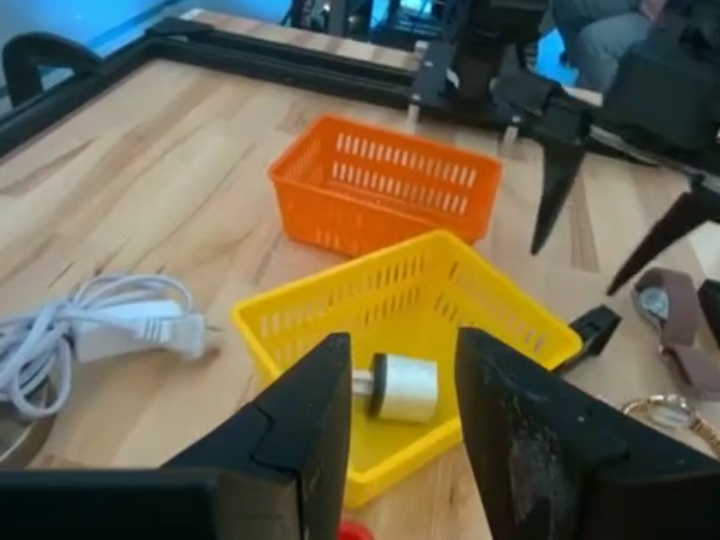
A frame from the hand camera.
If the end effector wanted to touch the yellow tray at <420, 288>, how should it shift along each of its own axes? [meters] right: 0.030, down: 0.089, forward: 0.243
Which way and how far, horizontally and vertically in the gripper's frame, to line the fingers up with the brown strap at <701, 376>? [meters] right: 0.200, down: 0.129
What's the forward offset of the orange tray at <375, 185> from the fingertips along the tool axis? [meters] 0.371
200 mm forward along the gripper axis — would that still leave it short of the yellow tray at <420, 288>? Yes
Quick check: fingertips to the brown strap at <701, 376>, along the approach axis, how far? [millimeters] 200
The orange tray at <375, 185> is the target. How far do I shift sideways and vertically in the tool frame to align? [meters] right: 0.003, down: 0.048
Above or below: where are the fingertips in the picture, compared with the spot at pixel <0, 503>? Above
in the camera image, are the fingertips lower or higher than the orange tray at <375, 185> Lower
